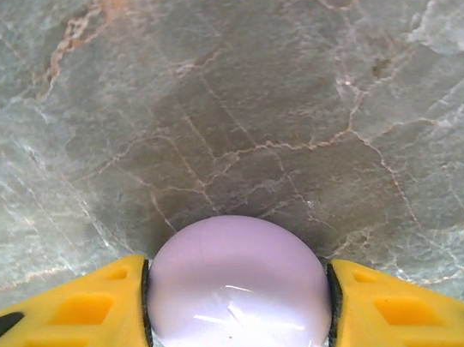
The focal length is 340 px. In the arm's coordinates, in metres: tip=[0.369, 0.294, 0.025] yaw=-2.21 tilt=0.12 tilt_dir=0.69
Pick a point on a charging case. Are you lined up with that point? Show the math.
Charging case: at (238, 278)
Going straight down, the gripper lands at: (244, 276)
Error right in the image ≈ -0.001 m
Error up in the image ≈ 0.011 m
Image right, in the arm's axes = (cos(yaw), sin(yaw)) = (cos(-2.21), sin(-2.21)) = (-0.597, -0.803)
Image up, in the arm's axes = (-sin(yaw), cos(yaw)) = (0.803, -0.597)
Move = error right × image right + error up × image up = -0.001 × (-0.597, -0.803) + 0.011 × (0.803, -0.597) = (0.009, -0.006) m
Goal = tip + move = (0.369, 0.294) + (0.009, -0.006) = (0.378, 0.288) m
Length of the move = √(0.009² + (-0.006)²) = 0.011 m
Lined up (within 0.02 m)? 0.011 < 0.02, so yes
